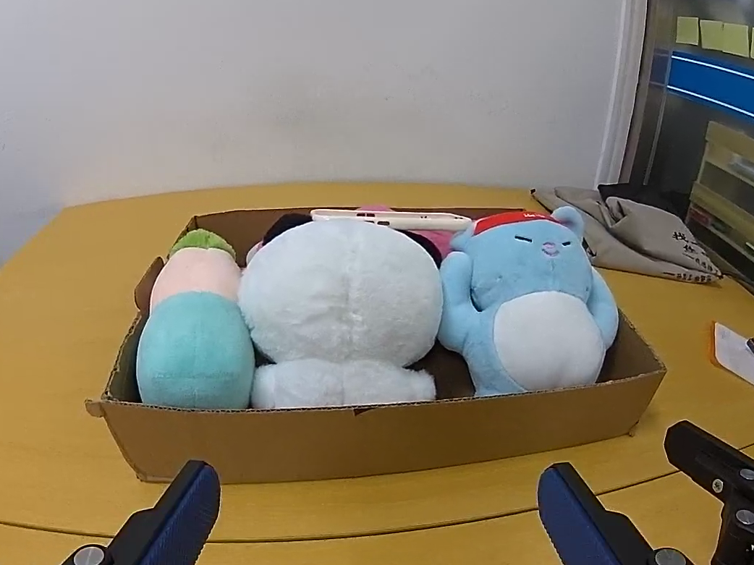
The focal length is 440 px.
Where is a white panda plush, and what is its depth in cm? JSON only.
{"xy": [339, 298], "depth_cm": 29.6}
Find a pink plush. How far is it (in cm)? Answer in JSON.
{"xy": [194, 269], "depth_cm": 34.2}
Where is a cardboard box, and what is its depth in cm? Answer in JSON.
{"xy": [455, 429], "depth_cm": 30.9}
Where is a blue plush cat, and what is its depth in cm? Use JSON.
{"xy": [527, 311], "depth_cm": 33.1}
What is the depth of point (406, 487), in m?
0.326
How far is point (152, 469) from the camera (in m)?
0.294
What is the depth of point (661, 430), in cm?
38.3
